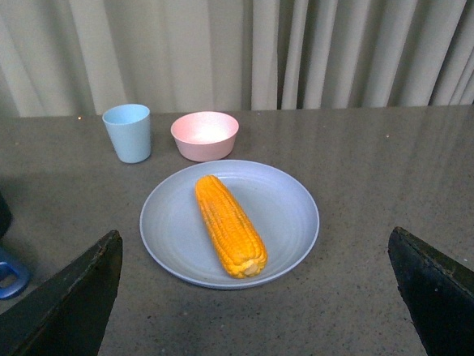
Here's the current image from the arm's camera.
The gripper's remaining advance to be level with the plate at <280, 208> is 282 mm.
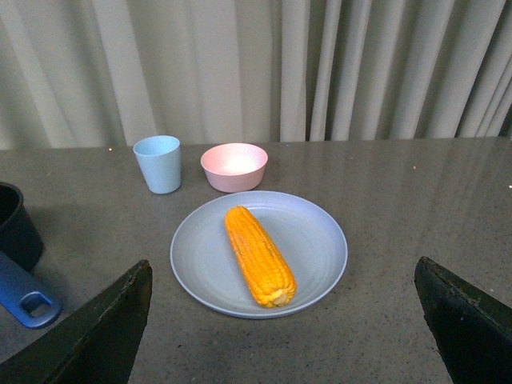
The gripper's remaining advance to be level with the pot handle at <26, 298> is 111 mm.
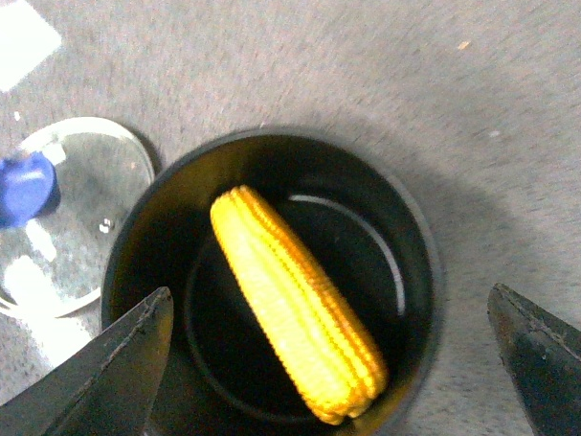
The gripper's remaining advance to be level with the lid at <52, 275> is 150 mm.
